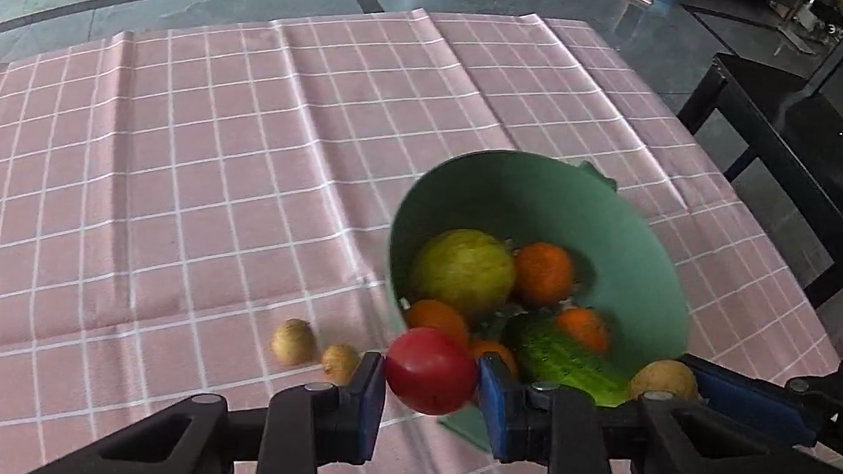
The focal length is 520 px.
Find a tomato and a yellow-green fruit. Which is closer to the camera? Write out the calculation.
Tomato: pixel (428, 372), depth ≈ 14.0 cm
Yellow-green fruit: pixel (463, 268), depth ≈ 30.9 cm
Comparison: 14.0 < 30.9
Closer: tomato
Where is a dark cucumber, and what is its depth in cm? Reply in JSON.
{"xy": [547, 353], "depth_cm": 27.8}
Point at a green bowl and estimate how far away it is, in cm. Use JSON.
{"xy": [517, 196], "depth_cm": 36.9}
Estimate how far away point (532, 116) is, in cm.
51.4
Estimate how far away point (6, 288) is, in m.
0.270
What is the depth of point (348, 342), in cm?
32.5
